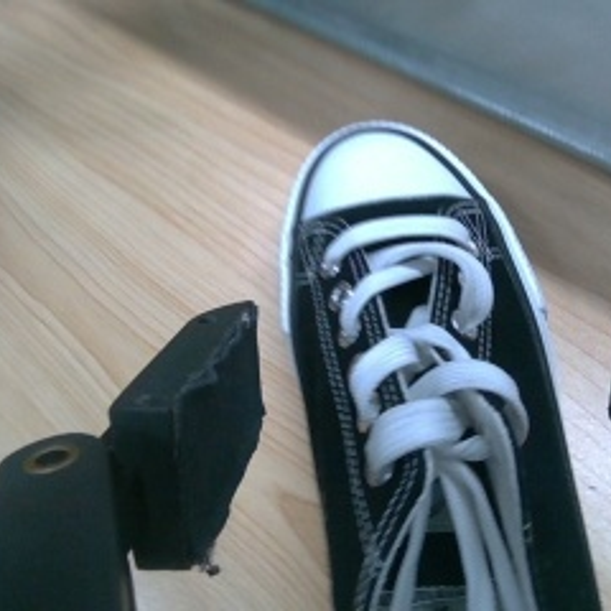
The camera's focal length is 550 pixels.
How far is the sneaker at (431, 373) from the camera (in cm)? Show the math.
Actual size ≈ 7.1 cm
Edge pixels: (307, 396), (547, 353)
Size in pixels = √((547 - 307)² + (396 - 353)²) = 244 px
Distance from the camera = focal length · actual size / size in pixels = 550 · 7.1 / 244 = 16.0 cm
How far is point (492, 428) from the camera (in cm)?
13.8
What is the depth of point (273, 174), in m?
0.271
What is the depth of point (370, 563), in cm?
13.4
